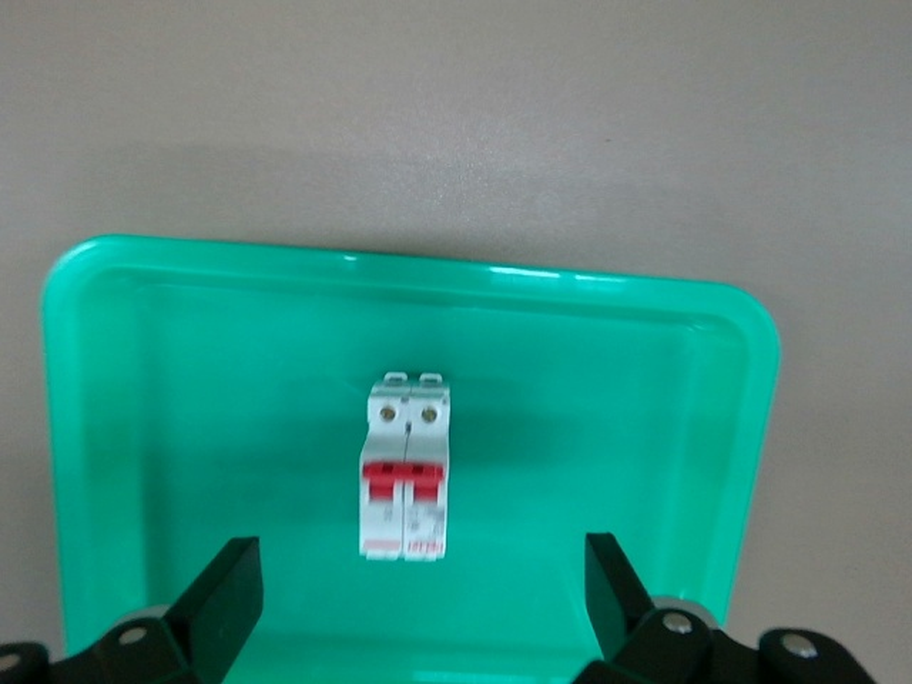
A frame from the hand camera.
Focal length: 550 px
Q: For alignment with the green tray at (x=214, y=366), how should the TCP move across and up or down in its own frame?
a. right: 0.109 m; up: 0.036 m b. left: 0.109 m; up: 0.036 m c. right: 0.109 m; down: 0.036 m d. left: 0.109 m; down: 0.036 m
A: b.
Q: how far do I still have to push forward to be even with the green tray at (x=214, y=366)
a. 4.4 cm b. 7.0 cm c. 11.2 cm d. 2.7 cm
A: c.
